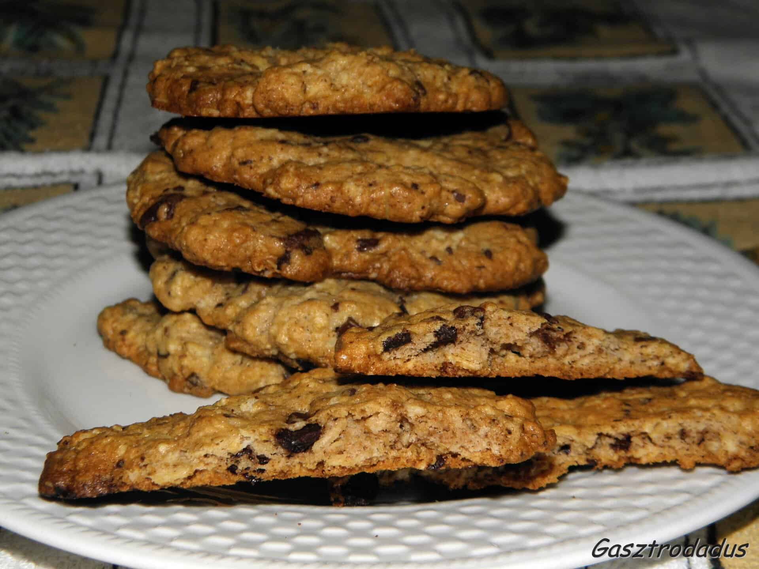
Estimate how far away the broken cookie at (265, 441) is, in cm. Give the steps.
Endpoints: (42, 471), (553, 432)
Physical size: about 10.3 cm
Size in pixels = sqrt((553 - 42)^2 + (471 - 432)^2) = 512 px
Focal length: about 1490 px
Distance from the camera = focal length * physical size / size in pixels = 1490 * 10.3 / 512 = 30.0 cm
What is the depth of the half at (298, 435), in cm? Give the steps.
Endpoints: (42, 471), (553, 431)
Physical size: about 10.3 cm
Size in pixels = sqrt((553 - 42)^2 + (471 - 431)^2) = 513 px
Distance from the camera = focal length * physical size / size in pixels = 1490 * 10.3 / 513 = 29.9 cm
